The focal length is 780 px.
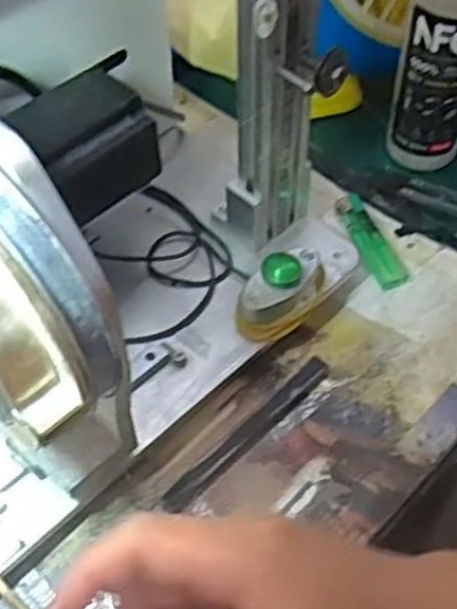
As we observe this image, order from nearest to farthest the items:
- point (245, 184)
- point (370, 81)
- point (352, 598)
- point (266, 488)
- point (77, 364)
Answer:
point (352, 598)
point (77, 364)
point (266, 488)
point (245, 184)
point (370, 81)

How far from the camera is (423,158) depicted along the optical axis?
54.6cm

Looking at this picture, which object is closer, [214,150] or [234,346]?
[234,346]

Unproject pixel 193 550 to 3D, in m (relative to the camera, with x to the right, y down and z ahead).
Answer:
(-0.012, 0.080, 0.249)

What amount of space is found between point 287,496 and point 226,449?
41 millimetres

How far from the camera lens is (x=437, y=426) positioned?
429mm

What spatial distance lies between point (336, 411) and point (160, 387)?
0.332 feet

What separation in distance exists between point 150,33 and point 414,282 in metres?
0.22

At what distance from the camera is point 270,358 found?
466mm

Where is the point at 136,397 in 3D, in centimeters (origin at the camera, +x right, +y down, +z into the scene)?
(-5.0, 5.1, 42.5)

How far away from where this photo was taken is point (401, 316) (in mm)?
472

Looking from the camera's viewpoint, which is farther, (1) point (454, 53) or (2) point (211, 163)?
(2) point (211, 163)

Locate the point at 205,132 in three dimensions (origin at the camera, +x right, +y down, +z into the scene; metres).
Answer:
(-0.015, -0.119, 0.558)

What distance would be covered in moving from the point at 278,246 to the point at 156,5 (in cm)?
16.1

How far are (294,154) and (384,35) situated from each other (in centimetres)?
13.1

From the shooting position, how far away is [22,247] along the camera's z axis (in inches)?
10.32

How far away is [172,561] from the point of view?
250mm

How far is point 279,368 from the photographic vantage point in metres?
0.46

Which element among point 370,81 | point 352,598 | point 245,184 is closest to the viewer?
point 352,598

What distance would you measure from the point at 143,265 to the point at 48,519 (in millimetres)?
168

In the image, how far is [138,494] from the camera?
1.342 ft

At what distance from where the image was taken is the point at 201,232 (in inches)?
19.53

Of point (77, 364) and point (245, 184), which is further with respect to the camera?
point (245, 184)
